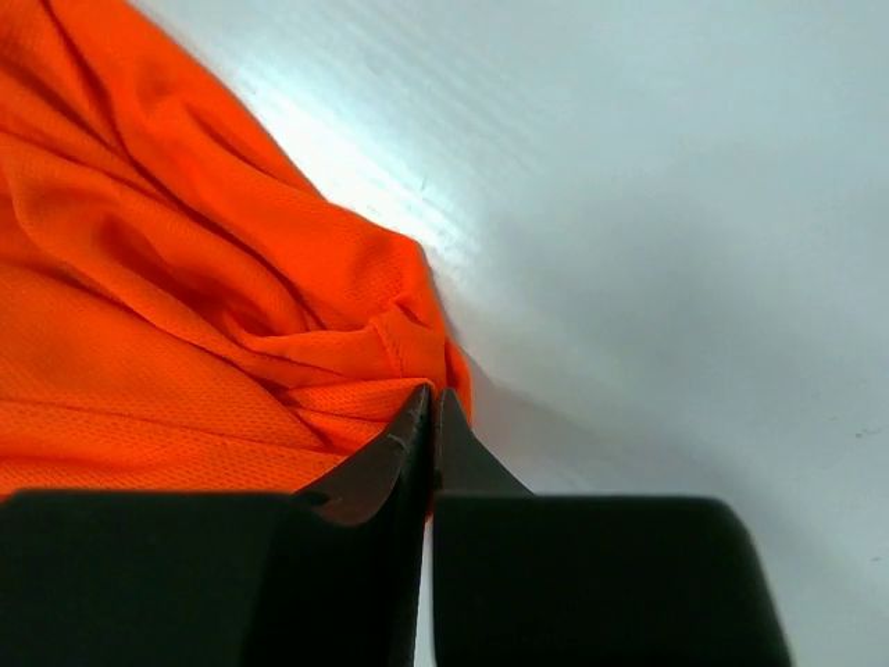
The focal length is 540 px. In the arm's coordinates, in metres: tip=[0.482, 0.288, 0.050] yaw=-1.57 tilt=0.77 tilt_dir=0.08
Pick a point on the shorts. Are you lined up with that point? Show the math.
Shorts: at (417, 348)
Going straight down, the gripper lands at: (437, 384)
Offset right in the picture ≈ -0.005 m
Offset up in the picture ≈ 0.013 m
Picture right, in the arm's axes = (cos(yaw), sin(yaw)) = (cos(-1.57), sin(-1.57)) = (0.001, -1.000)
Picture up, in the arm's axes = (-sin(yaw), cos(yaw)) = (1.000, 0.001)
Move = offset right × picture right + offset up × picture up = -0.005 × (0.001, -1.000) + 0.013 × (1.000, 0.001) = (0.013, 0.005) m
New position = tip + move = (0.482, 0.288) + (0.013, 0.005) = (0.495, 0.293) m
Length of the move = √(0.013² + 0.005²) = 0.014 m
Lined up (within 0.02 m)? 0.014 < 0.02, so yes
